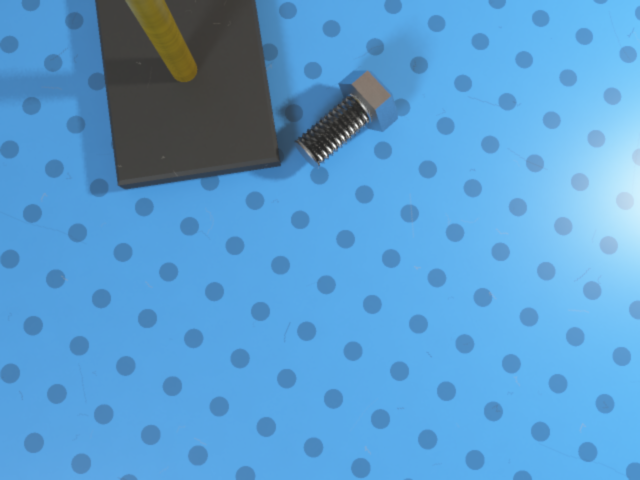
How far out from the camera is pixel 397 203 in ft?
0.96

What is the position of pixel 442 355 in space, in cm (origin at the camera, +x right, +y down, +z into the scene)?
(6.7, 6.3, 28.3)

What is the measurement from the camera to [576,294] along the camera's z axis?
11.34 inches

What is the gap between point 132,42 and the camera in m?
0.28

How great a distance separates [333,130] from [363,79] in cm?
3.0

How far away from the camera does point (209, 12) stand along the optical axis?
0.934ft

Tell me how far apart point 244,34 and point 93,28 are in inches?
3.55

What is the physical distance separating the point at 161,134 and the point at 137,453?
0.557ft

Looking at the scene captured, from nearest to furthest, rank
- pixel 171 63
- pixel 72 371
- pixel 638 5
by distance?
pixel 171 63 < pixel 72 371 < pixel 638 5

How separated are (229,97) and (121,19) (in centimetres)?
7.4

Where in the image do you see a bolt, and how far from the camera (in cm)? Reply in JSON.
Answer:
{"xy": [349, 117], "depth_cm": 27.2}

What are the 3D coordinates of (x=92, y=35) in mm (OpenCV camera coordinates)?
(-130, -117, 298)

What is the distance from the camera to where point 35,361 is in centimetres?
27.9

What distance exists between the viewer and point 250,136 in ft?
0.91

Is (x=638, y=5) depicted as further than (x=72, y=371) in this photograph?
Yes

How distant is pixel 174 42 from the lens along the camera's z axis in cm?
24.1

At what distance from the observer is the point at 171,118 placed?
27.8 centimetres

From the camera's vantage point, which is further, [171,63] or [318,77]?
[318,77]
